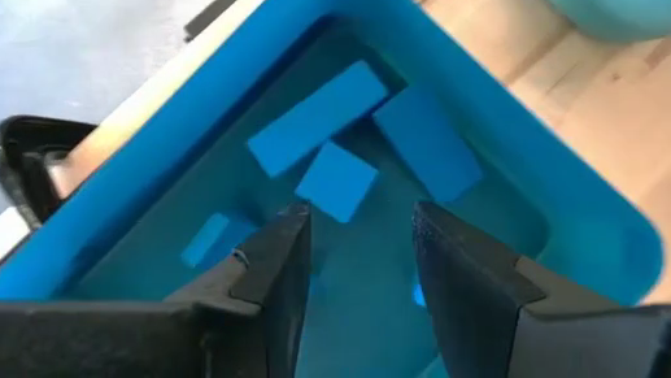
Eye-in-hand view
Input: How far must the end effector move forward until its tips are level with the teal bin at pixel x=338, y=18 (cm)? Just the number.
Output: 14.2
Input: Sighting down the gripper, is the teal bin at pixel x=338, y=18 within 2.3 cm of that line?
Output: no
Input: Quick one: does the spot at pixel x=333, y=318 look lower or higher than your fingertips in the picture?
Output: lower
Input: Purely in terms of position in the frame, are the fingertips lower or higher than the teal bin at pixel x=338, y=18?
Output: lower
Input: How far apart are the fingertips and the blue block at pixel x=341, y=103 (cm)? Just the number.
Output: 11.4
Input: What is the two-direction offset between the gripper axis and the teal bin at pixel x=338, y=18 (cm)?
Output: left 0.7, up 4.3
